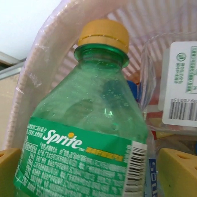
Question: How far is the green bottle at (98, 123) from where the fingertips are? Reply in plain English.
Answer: The separation between the fingertips and the green bottle at (98, 123) measures 1.4 in.

